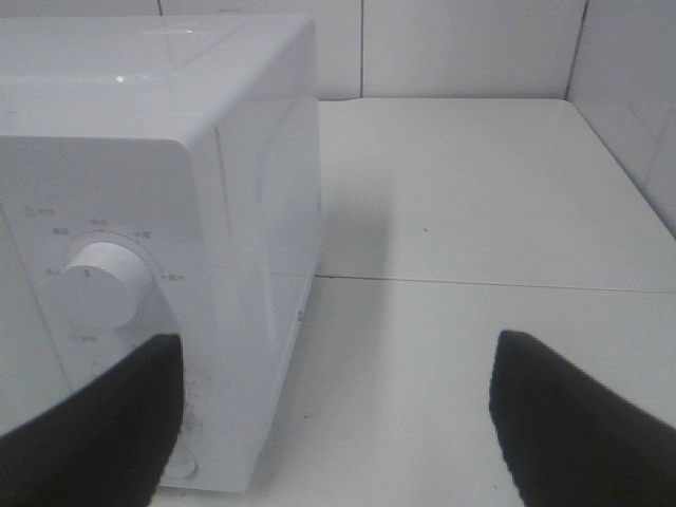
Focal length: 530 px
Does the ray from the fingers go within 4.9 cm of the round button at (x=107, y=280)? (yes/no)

No.

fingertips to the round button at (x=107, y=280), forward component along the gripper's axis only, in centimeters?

11

